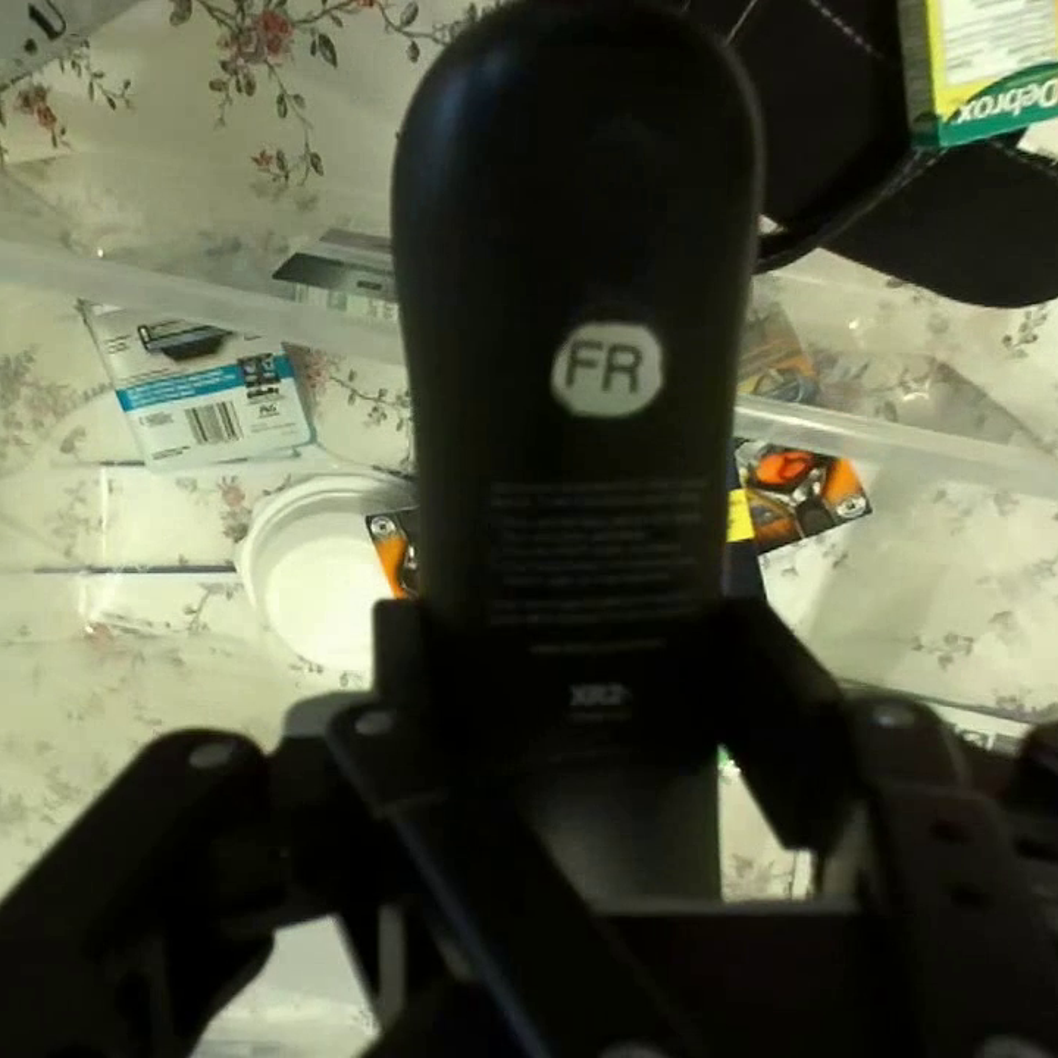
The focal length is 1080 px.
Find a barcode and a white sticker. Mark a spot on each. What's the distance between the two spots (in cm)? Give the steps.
Barcode: at (213, 420), depth ≈ 60.3 cm
White sticker: at (604, 372), depth ≈ 13.8 cm
Offset across the image ≈ 13.1 cm
Depth offset = 60.3 - 13.8 = 46.5 cm
Total distance = √(offset across the image² + depth offset²) = √(13.1² + 46.5²) = 48.3 cm
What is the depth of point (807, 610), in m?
0.613
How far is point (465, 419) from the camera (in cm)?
14.4
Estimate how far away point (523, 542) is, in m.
0.148
